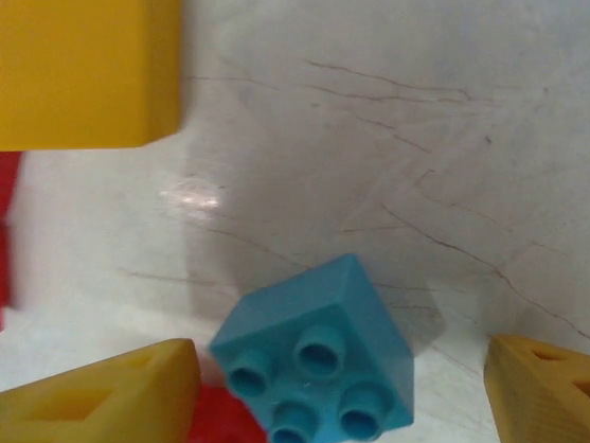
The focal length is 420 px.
### Plotting raw top-origin pixel (x, y) centers on a standard y-up chart, which point sits nearer the chart's bottom, the yellow lego @ 86,50 or the tilted blue square lego @ 319,367?
a: the yellow lego
b: the tilted blue square lego
a

### A person stands in front of the camera, facing it. Which of their hands, left or right, is nearer to the yellow lego @ 86,50?
a: left
b: right
b

### After rotating the picture a whole turn, is the tilted blue square lego @ 319,367 on the right or left of the yellow lego @ 86,50?
a: right
b: left
a

